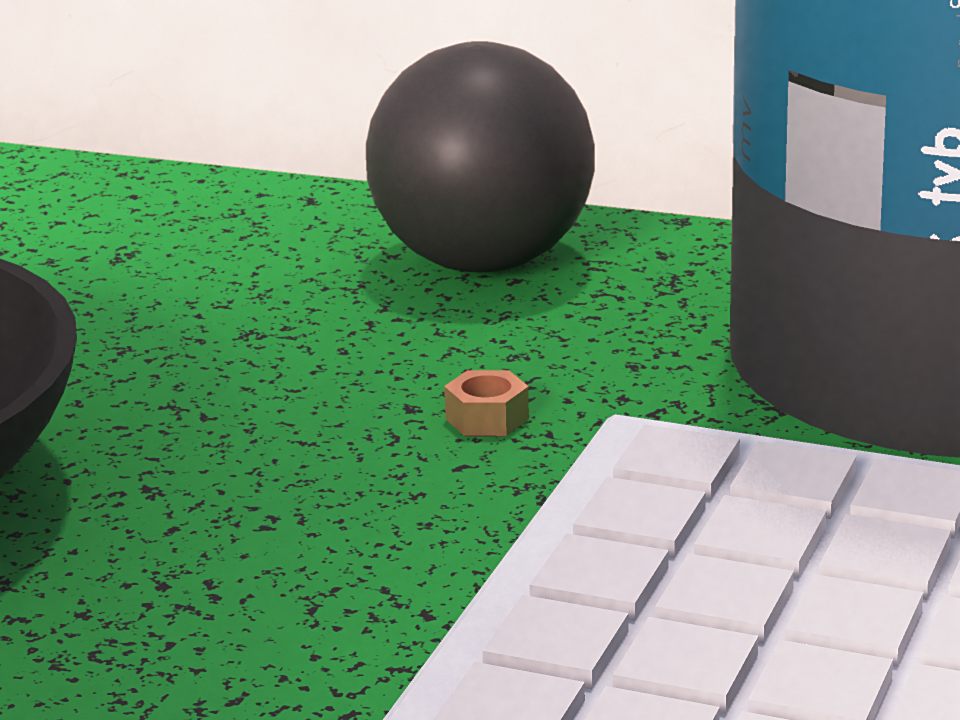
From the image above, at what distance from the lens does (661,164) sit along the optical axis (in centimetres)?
93.0

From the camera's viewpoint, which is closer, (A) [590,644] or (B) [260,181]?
(A) [590,644]

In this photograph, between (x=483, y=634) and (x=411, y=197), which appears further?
(x=411, y=197)

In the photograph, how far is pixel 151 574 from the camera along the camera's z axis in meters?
0.418

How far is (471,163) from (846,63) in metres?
0.093

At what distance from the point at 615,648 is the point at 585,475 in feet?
0.173

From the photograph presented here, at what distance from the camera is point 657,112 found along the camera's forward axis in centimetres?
92.2

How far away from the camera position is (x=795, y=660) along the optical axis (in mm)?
358

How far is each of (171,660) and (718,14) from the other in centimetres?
54.7

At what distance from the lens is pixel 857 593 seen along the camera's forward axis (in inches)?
14.71

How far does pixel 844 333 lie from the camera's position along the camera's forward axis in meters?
0.446

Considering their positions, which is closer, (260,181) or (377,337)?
(377,337)

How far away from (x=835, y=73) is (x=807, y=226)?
29mm

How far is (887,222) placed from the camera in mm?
433

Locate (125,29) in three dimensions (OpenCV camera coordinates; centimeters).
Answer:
(-13.3, -12.4, 98.1)

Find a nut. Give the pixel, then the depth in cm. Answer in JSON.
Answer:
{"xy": [486, 403], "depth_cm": 45.5}

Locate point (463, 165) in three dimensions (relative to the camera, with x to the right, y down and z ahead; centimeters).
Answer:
(-0.3, -3.7, 49.5)

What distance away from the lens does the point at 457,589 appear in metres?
0.411
